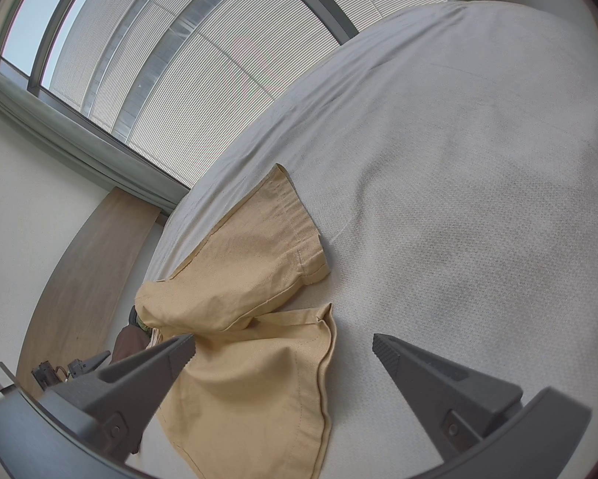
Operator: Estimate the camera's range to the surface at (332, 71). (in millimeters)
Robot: About 453 millimeters
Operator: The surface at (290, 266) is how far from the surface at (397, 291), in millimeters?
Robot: About 82 millimeters
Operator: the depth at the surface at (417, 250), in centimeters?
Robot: About 12 centimeters
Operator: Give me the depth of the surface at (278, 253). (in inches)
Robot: About 8 inches
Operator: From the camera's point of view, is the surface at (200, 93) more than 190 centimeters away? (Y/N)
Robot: N
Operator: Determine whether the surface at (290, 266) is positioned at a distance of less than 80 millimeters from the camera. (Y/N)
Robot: N
